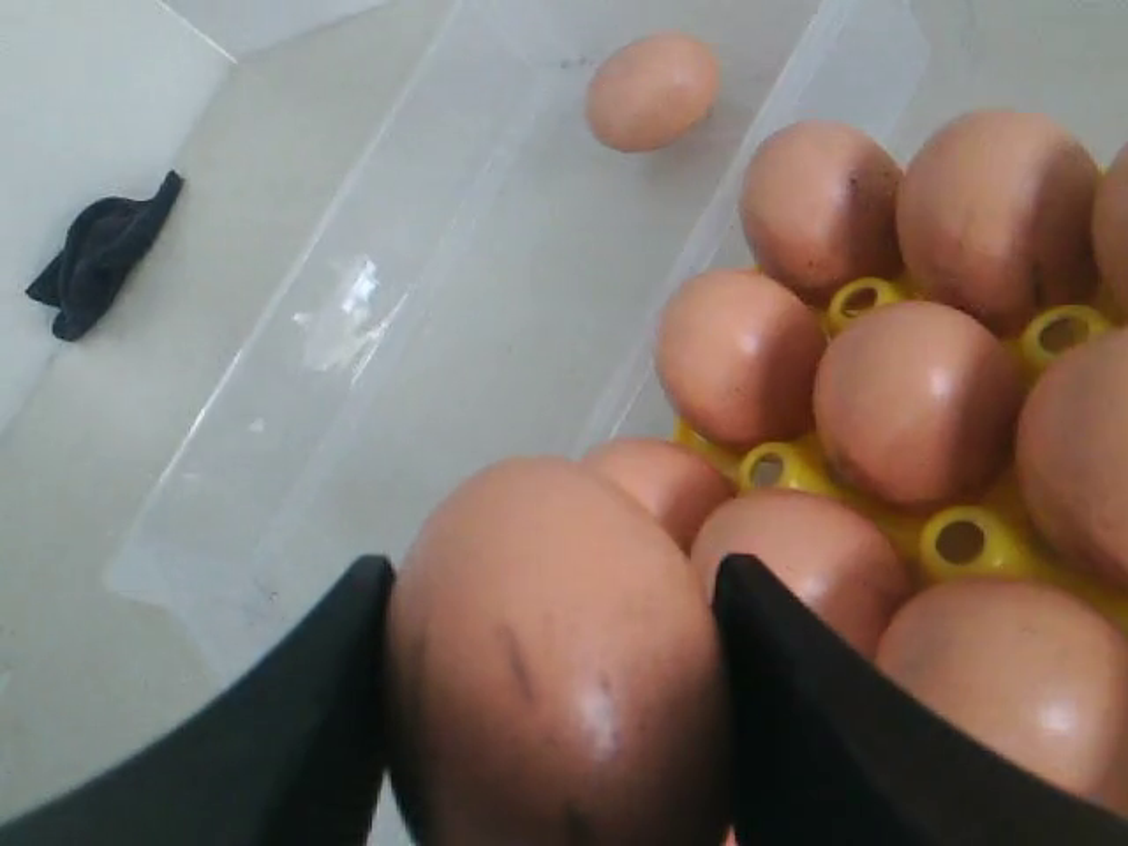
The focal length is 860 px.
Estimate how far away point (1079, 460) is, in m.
0.14
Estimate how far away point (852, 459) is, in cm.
18.1
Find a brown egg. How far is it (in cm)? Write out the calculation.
Position in the image: (1000, 185)
Opposite edges: (997, 111), (997, 332)
Size in pixels = 332 − 111 = 221 px
Real size ≈ 4.6 cm
Depth = focal length × real size / size in pixels = 860 × 4.6 / 221 = 17.9 cm
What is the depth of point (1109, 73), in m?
0.25
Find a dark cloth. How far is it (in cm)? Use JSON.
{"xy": [111, 237], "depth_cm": 90.8}
